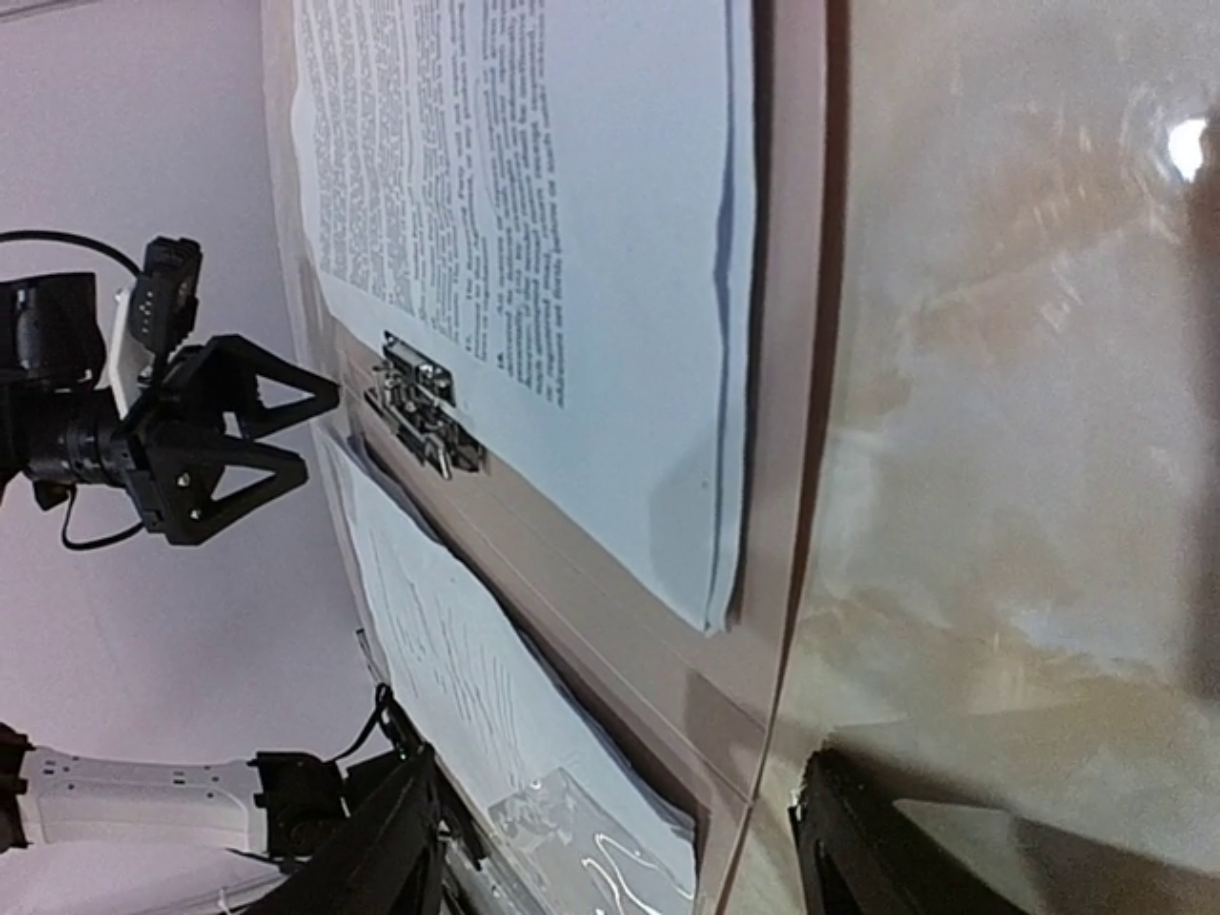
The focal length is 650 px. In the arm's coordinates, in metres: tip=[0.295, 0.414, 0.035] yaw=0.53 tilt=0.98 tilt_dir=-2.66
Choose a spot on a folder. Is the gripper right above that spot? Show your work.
Folder: pixel (782, 630)
Where the gripper would land: (749, 716)
Offset right in the picture ≈ 0.004 m
Offset up in the picture ≈ 0.023 m
Picture right, in the arm's axes = (cos(yaw), sin(yaw)) = (cos(0.53), sin(0.53)) = (0.863, 0.506)
Picture up, in the arm's axes = (-sin(yaw), cos(yaw)) = (-0.506, 0.863)
Move = offset right × picture right + offset up × picture up = 0.004 × (0.863, 0.506) + 0.023 × (-0.506, 0.863) = (-0.008, 0.022) m
Target = tip + move = (0.295, 0.414) + (-0.008, 0.022) = (0.287, 0.436) m
Length of the move = √((-0.008)² + 0.022²) = 0.023 m
Lined up (within 0.02 m)? 0.023 ≥ 0.02, so no
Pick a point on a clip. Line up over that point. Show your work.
Clip: pixel (420, 410)
Where the gripper would land: (749, 716)
Offset right in the picture ≈ -0.156 m
Offset up in the picture ≈ 0.017 m
Picture right, in the arm's axes = (cos(yaw), sin(yaw)) = (cos(0.53), sin(0.53)) = (0.863, 0.506)
Picture up, in the arm's axes = (-sin(yaw), cos(yaw)) = (-0.506, 0.863)
Move = offset right × picture right + offset up × picture up = -0.156 × (0.863, 0.506) + 0.017 × (-0.506, 0.863) = (-0.143, -0.064) m
Target = tip + move = (0.295, 0.414) + (-0.143, -0.064) = (0.152, 0.350) m
Length of the move = √((-0.143)² + (-0.064)²) = 0.157 m
Lined up before moving (within 0.02 m)? 0.157 ≥ 0.02, so no
